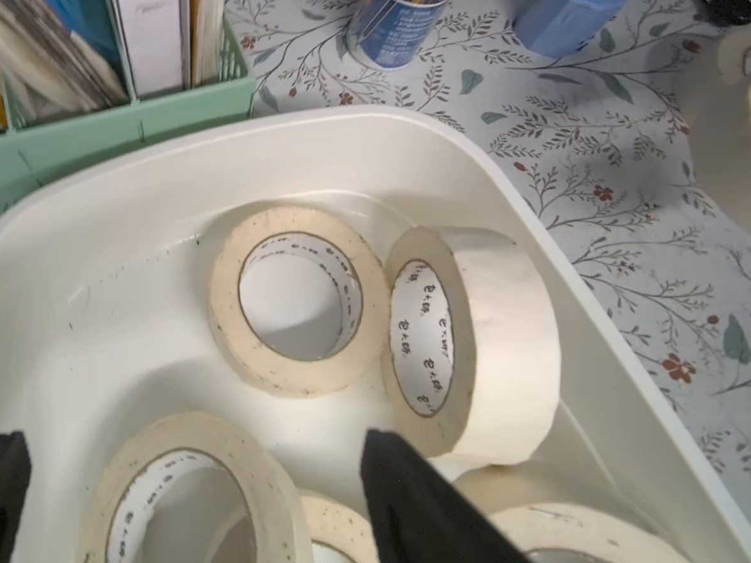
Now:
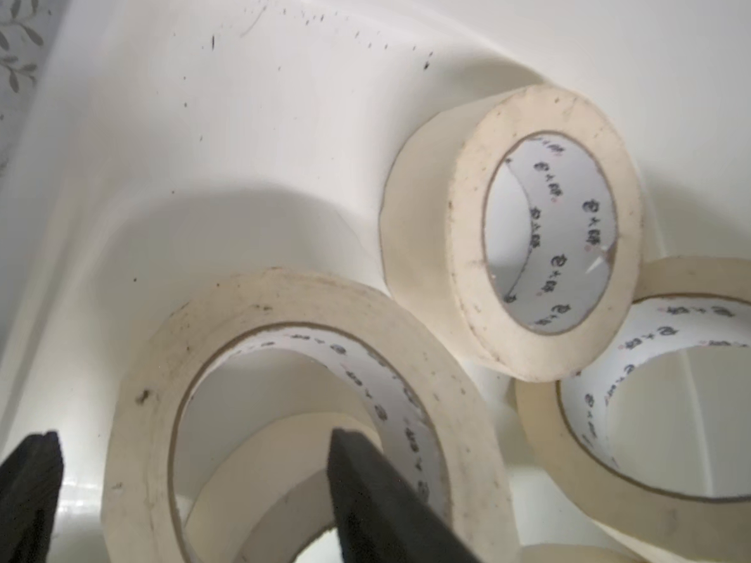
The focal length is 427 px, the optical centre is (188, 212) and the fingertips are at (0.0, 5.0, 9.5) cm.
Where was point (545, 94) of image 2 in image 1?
[245, 226]
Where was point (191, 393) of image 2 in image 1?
[112, 541]
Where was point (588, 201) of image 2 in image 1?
[326, 249]
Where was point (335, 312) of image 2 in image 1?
[169, 439]
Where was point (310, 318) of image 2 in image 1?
[157, 452]
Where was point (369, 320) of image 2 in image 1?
[187, 432]
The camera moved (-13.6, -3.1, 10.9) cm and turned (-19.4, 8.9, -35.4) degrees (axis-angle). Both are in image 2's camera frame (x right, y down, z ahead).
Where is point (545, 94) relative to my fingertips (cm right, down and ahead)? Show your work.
Match in image 1: (245, 226)
Lens distortion: small
Corrected for the turn = (245, 226) rotated by (19.4, -8.9, 35.4) degrees = (208, 99)
Disparity in x = 208 - 545 = -337 px
Pixels from centre = 208 - 188 = 20 px
Depth = (focal length · move right - pixels from centre · move ahead) / disparity = (427 · (-13.6) - 20 · 10.9) / (-337) = (-5807.2 - 218) / (-337) = -6025.2 / (-337) = 17.9 cm
Right of the camera ≈ 15.0 cm
Down from the camera ≈ -4.6 cm
Offset = (right, down, depth) - fingertips = (15.0, -4.6, 17.9) - (0.0, 5.0, 9.5) = (15.0, -9.6, 8.4) cm
Between the fingers? no
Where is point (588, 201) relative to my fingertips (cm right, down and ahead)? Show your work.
Match in image 1: (326, 249)
Lens distortion: small
Corrected for the turn = (326, 249) rotated by (19.4, -8.9, 35.4) degrees = (257, 164)
Disparity in x = 257 - 588 = -331 px
Pixels from centre = 257 - 188 = 69 px
Depth = (focal length · move right - pixels from centre · move ahead) / disparity = (427 · (-13.6) - 69 · 10.9) / (-331) = (-5807.2 - 752.1) / (-331) = -6559.3 / (-331) = 19.8 cm
Right of the camera = (x - centre x) · depth / focal length = (588 - 188) · 19.8 / 427 = 18.5 cm
Down from the camera = (y - centre y) · depth / focal length = (201 - 212) · 19.8 / 427 = -0.5 cm
Offset = (right, down, depth) - fingertips = (18.5, -0.5, 19.8) - (0.0, 5.0, 9.5) = (18.5, -5.5, 10.3) cm
Between the fingers? no
